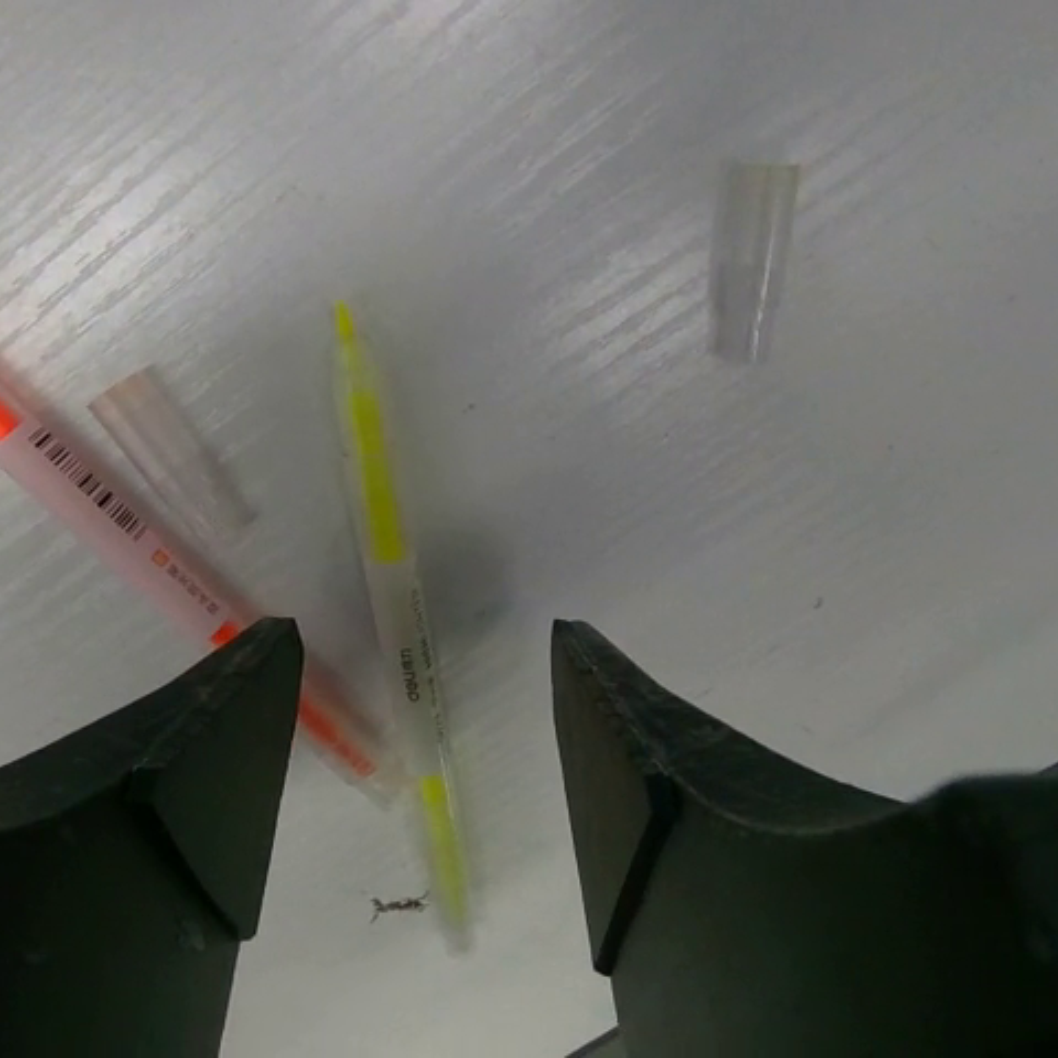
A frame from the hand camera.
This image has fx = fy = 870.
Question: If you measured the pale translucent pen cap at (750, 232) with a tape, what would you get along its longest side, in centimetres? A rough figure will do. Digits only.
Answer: 3

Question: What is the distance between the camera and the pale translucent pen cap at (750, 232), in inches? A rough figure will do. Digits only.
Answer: 6

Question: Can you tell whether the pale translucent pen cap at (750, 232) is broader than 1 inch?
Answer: no

